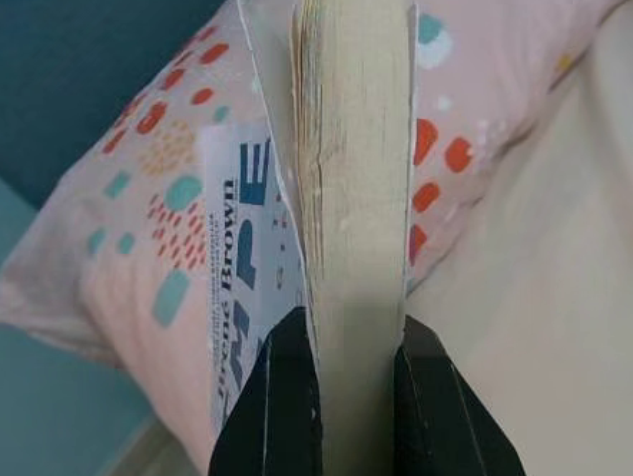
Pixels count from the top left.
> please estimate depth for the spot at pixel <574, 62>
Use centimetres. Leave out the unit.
50.0
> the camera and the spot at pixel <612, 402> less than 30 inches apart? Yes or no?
Yes.
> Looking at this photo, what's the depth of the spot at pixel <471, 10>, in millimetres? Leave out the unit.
453
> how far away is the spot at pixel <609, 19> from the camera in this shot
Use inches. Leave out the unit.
20.6
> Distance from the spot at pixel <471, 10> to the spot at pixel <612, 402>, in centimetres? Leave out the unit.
29.5
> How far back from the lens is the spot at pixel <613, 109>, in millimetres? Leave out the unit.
465
